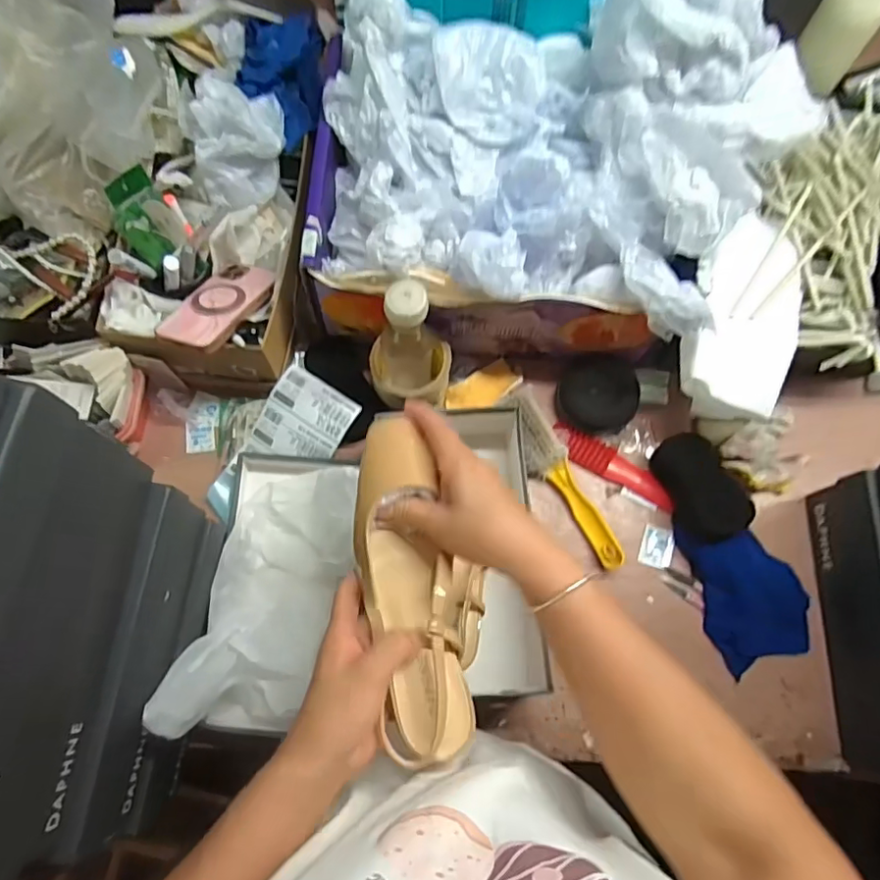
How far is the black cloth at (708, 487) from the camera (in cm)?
62.1
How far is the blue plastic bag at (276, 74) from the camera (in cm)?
62.6
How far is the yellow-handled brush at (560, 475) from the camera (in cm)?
63.1
